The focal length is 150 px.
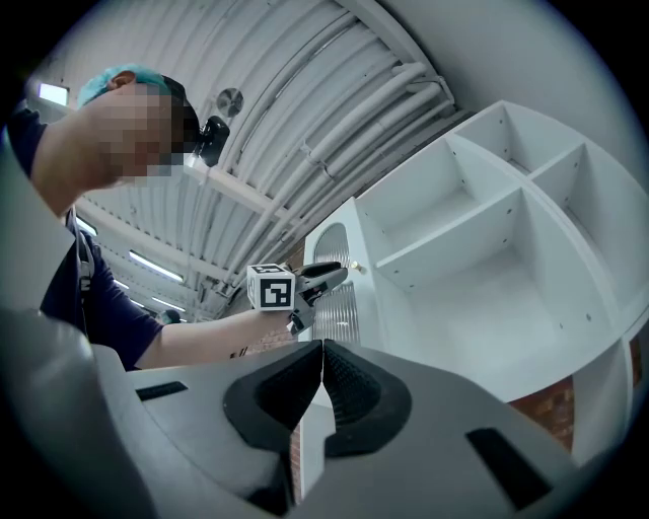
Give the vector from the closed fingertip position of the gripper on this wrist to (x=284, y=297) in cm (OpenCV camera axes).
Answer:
(-6.4, 0.8, 14.4)

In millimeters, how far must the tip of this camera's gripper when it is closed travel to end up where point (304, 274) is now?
238

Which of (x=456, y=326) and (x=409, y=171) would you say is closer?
(x=456, y=326)

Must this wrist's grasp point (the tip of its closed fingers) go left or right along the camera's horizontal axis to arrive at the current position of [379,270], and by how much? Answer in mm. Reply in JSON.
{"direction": "right", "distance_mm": 142}

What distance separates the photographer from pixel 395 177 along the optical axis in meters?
0.481

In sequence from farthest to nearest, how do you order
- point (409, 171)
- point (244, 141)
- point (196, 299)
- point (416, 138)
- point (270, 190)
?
point (196, 299) → point (270, 190) → point (244, 141) → point (416, 138) → point (409, 171)

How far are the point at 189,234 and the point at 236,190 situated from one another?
4.893 feet

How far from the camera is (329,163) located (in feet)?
3.444

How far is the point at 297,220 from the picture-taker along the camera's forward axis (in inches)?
55.65

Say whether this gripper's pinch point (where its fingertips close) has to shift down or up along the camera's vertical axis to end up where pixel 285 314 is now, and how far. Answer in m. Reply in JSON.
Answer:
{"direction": "down", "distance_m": 0.051}

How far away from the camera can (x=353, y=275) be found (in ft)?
1.306

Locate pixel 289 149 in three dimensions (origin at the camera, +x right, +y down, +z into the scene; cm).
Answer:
(-33.7, -102.5, 119.9)

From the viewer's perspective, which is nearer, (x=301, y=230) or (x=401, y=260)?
(x=401, y=260)

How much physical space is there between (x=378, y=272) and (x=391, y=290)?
6.8 cm

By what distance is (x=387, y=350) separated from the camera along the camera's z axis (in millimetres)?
255

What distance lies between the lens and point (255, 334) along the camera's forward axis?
0.264 meters

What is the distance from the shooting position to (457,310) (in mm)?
360

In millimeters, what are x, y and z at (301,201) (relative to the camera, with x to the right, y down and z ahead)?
(-204, -500, 1209)

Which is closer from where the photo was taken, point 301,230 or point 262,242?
point 301,230

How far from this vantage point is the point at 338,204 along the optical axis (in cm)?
130.5

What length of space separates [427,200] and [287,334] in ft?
3.995

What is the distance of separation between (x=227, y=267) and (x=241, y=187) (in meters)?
1.917

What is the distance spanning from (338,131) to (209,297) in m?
4.084

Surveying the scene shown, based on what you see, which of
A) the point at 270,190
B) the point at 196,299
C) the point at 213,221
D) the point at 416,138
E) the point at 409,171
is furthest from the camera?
the point at 196,299

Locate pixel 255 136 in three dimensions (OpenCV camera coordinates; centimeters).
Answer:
(-64.0, -112.5, 107.6)

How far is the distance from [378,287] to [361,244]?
0.434 feet

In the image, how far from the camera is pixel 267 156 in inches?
48.91
